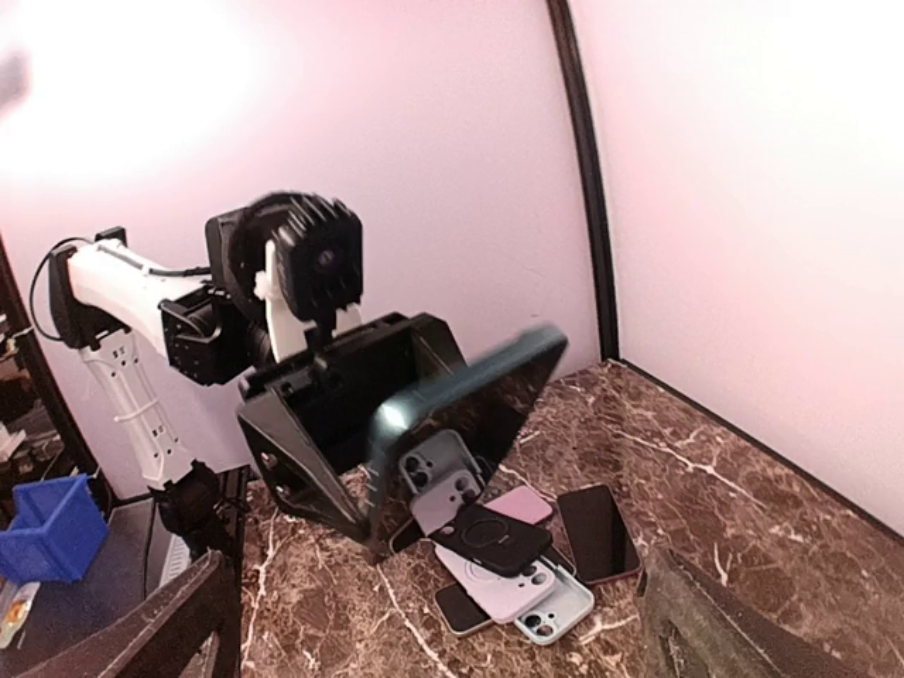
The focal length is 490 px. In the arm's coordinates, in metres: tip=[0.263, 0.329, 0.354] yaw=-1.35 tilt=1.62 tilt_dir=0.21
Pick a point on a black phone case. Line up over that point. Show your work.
Black phone case: at (497, 543)
Spot straight below the gripper: below the image
Gap right in the image ≈ 0.004 m
Gap up in the image ≈ 0.299 m
Image right, in the arm's axes = (cos(yaw), sin(yaw)) = (cos(-1.35), sin(-1.35)) = (0.219, -0.976)
Image up, in the arm's axes = (-sin(yaw), cos(yaw)) = (0.976, 0.219)
Move = gap right × image right + gap up × image up = 0.004 × (0.219, -0.976) + 0.299 × (0.976, 0.219) = (0.293, 0.062) m
New position = tip + move = (0.263, 0.329) + (0.293, 0.062) = (0.556, 0.391) m
Length of the move = √(0.293² + 0.062²) = 0.299 m
Lined up before the move (within 0.02 m)? 0.299 ≥ 0.02, so no
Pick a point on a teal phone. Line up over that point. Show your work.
Teal phone: at (485, 401)
Spot straight below the gripper: below the image
Gap right in the image ≈ 0.016 m
Gap up in the image ≈ 0.056 m
Image right, in the arm's axes = (cos(yaw), sin(yaw)) = (cos(-1.35), sin(-1.35)) = (0.219, -0.976)
Image up, in the arm's axes = (-sin(yaw), cos(yaw)) = (0.976, 0.219)
Move = gap right × image right + gap up × image up = 0.016 × (0.219, -0.976) + 0.056 × (0.976, 0.219) = (0.058, -0.003) m
New position = tip + move = (0.263, 0.329) + (0.058, -0.003) = (0.321, 0.326) m
Length of the move = √(0.058² + (-0.003)²) = 0.058 m
Lined up before the move (within 0.02 m)? 0.058 ≥ 0.02, so no
